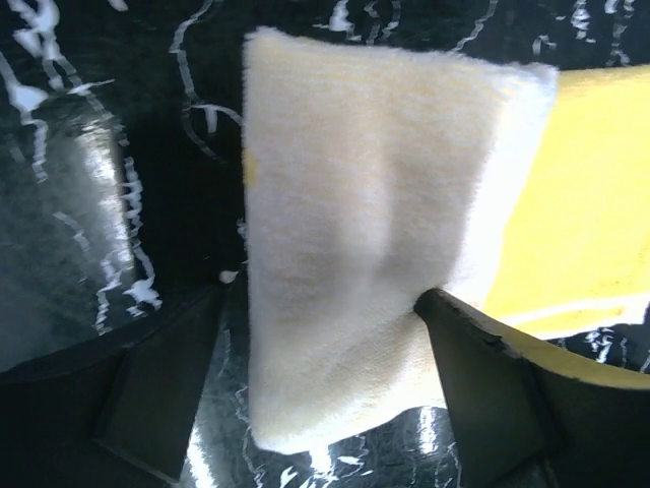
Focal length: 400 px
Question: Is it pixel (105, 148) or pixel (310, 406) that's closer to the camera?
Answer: Pixel (105, 148)

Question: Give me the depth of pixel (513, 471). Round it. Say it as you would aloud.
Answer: Eight centimetres

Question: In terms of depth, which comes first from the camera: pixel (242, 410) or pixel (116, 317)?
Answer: Pixel (116, 317)

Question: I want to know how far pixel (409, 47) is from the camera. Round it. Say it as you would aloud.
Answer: Fourteen centimetres

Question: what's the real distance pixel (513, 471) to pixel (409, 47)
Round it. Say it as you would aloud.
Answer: Thirteen centimetres

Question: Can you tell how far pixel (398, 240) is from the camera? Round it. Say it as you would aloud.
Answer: Fifteen centimetres

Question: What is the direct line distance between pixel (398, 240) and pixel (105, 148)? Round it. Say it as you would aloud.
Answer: Ten centimetres

